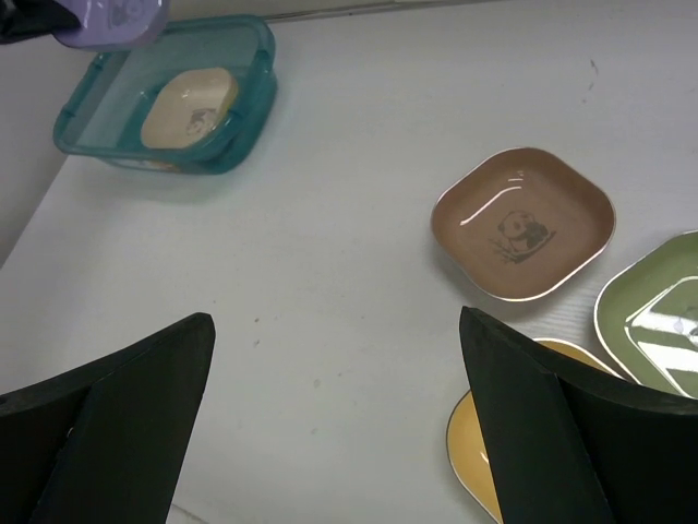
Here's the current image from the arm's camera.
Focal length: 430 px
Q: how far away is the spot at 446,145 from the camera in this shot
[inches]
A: 19.7 in.
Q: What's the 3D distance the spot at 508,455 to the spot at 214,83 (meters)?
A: 0.645 m.
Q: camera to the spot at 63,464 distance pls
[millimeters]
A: 72 mm.
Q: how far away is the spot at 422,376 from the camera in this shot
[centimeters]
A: 40.5 cm.
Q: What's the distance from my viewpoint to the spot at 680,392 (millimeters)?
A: 329 mm.
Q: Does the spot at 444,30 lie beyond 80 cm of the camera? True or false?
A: False.
